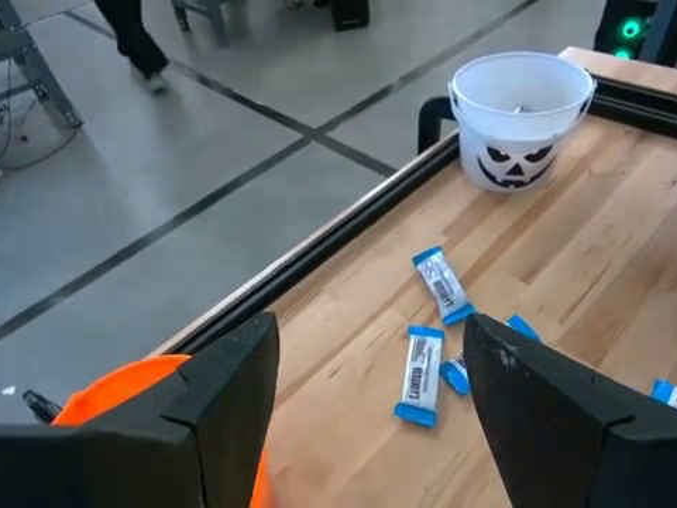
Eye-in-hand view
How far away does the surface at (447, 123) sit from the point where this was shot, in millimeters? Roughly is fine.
684 millimetres.
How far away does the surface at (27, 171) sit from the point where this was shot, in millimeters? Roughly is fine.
2414 millimetres.
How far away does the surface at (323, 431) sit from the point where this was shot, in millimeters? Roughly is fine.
382 millimetres.
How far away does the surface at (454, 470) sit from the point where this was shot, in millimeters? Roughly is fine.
348 millimetres.
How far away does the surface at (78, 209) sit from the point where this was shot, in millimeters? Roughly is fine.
2117 millimetres.
